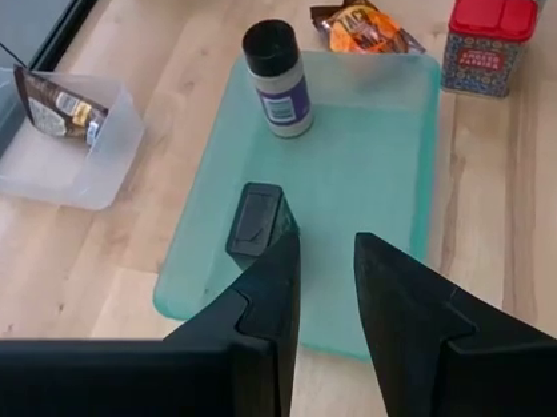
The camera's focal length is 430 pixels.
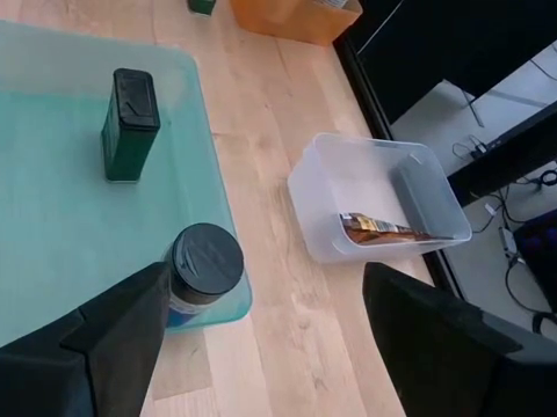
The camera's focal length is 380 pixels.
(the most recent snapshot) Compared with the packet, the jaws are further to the left in the image.
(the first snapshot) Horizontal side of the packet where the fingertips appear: right
